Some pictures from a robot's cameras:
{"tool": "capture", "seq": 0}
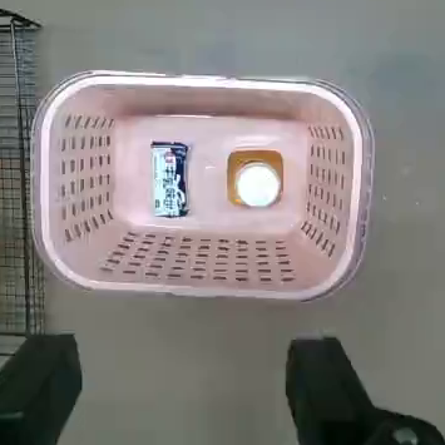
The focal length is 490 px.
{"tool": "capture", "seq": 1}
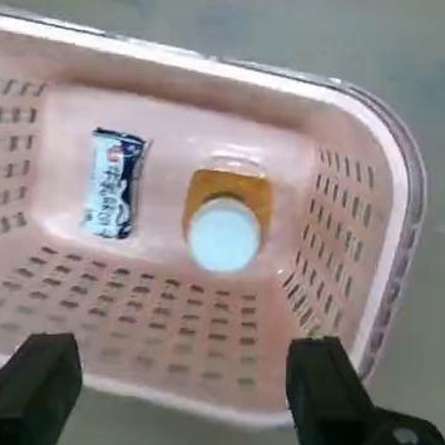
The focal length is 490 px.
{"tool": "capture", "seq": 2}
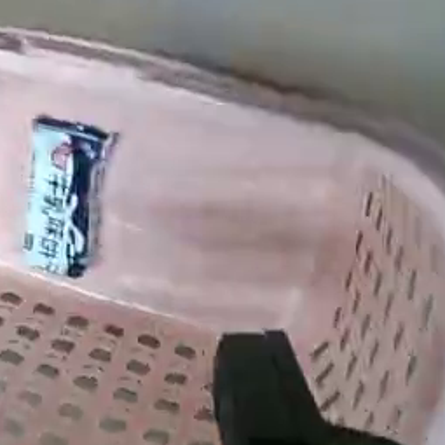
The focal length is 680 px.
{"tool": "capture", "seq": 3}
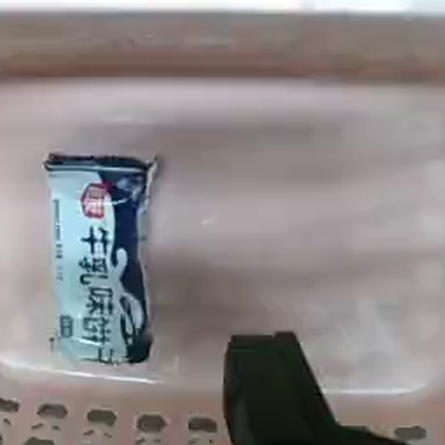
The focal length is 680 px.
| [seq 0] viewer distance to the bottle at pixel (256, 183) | 431 millimeters |
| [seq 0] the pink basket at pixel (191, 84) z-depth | 420 millimeters |
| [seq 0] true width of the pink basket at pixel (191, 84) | 198 millimeters |
